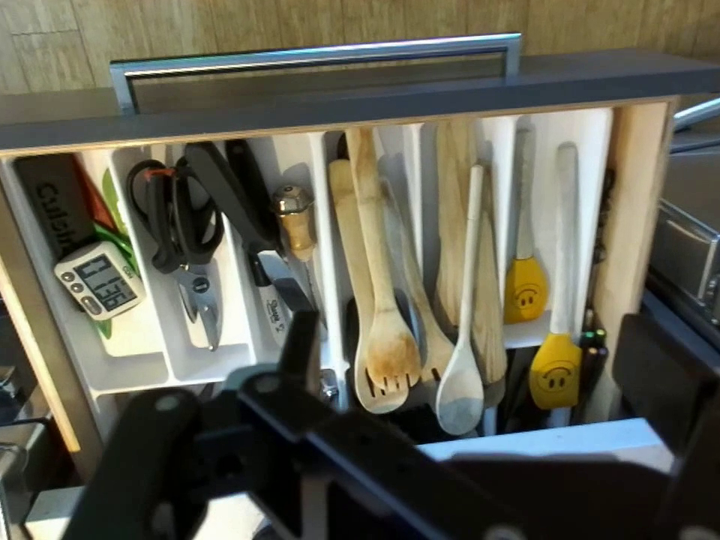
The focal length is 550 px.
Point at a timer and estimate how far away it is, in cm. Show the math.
Pixel: (100, 278)
Opposite edges: (78, 250), (123, 312)
Apparent size = sqrt((123 - 78)^2 + (312 - 250)^2) = 77 px
True size: about 8.1 cm
Depth = focal length * true size / apparent size = 550 * 8.1 / 77 = 57.9 cm
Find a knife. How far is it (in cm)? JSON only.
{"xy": [231, 196], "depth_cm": 49.9}
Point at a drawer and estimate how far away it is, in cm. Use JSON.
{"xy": [330, 112], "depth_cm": 42.7}
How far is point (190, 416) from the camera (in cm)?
10.3
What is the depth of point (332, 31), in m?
1.234
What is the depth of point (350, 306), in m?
0.607
